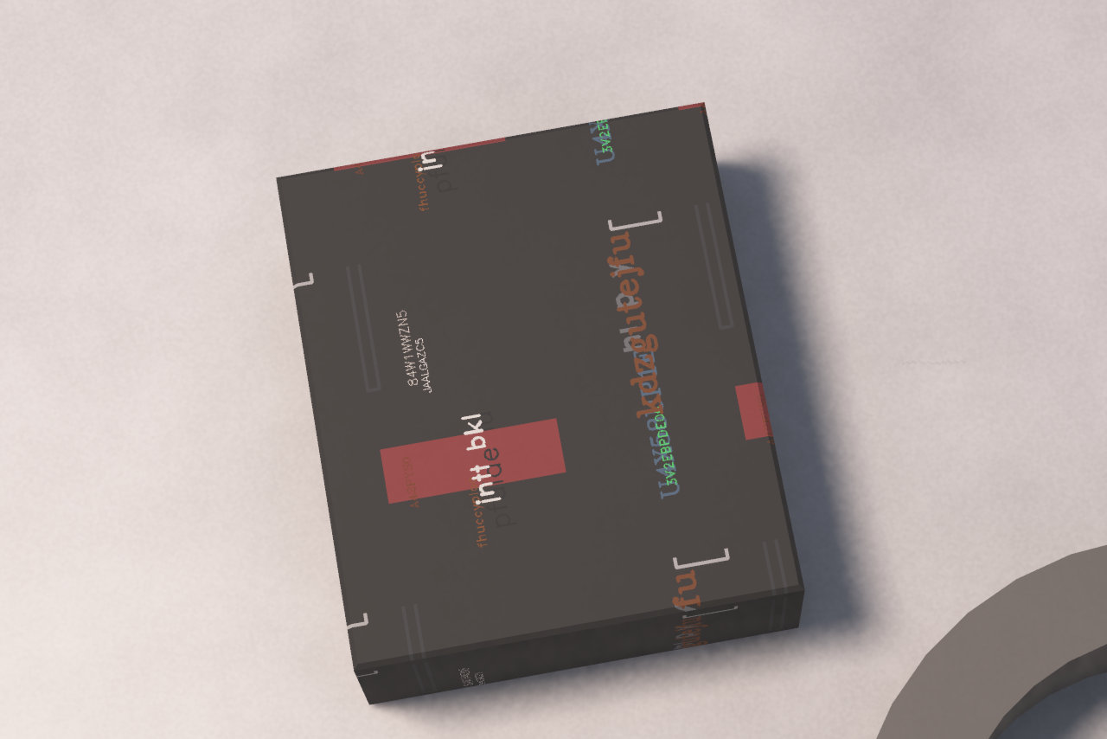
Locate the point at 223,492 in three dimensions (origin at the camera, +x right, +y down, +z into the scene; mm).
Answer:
(-54, 20, 508)

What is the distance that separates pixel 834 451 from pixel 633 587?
0.05 m

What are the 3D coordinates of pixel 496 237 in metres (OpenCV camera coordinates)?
(-0.009, -0.021, 0.491)

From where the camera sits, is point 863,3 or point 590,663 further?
point 863,3

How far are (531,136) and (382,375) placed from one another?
4.6cm

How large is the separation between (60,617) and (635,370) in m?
0.10

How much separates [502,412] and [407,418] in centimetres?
1.5

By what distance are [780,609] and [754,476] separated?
22 mm

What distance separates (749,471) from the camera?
0.48m

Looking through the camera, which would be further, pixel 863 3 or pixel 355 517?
pixel 863 3

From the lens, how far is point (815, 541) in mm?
502

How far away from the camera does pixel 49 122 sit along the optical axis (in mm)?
529

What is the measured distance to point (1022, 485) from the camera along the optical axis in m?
0.50

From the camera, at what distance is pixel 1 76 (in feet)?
1.75

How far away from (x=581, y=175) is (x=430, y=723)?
3.55 inches

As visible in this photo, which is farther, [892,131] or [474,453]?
[892,131]

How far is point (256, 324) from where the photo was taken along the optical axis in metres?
0.52

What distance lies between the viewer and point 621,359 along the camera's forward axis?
0.48 metres

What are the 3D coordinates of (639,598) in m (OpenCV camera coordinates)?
(0.013, 0.035, 0.473)

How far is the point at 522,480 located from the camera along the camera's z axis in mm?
479

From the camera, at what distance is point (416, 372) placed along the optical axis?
0.48 m
